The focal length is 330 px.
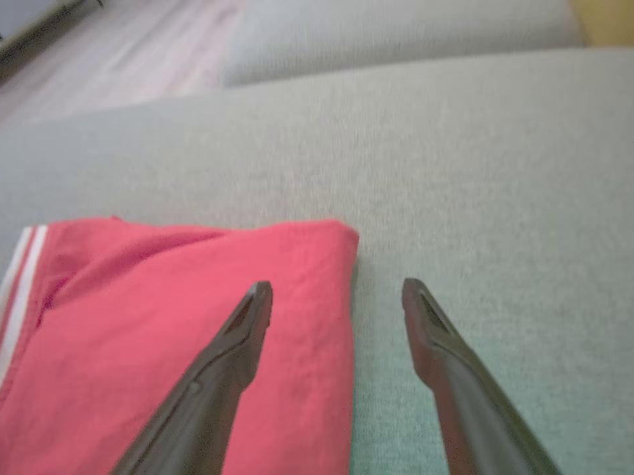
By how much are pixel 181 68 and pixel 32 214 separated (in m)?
1.37

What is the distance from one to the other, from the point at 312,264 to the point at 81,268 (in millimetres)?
146

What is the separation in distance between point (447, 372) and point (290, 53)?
1.763 ft

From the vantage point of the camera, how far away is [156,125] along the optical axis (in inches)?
13.99

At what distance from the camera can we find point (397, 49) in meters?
0.47

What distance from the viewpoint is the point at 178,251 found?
19.0 centimetres

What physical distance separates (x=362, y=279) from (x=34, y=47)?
3023 millimetres

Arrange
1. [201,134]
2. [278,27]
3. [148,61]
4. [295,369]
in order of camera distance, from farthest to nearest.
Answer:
[148,61], [278,27], [201,134], [295,369]

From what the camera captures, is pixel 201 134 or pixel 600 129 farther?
pixel 201 134

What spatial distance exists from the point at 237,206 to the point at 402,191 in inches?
4.61

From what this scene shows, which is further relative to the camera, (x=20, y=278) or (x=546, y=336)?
(x=20, y=278)

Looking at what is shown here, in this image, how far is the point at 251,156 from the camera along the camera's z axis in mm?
275

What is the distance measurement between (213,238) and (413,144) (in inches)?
6.30

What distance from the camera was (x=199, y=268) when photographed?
0.18 metres

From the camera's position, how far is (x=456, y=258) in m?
0.18

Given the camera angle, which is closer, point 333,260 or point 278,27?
point 333,260

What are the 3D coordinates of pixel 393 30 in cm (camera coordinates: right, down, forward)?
(10.8, -29.2, 47.4)

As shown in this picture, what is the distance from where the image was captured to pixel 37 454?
0.471 ft

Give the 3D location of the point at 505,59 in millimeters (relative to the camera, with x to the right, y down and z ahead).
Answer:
(188, -179, 326)

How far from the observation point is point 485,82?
0.29m

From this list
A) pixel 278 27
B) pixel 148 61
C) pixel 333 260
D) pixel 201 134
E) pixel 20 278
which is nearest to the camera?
pixel 333 260

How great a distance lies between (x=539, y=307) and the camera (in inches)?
6.22

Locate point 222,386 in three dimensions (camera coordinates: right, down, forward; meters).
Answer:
(-0.021, 0.033, 0.071)
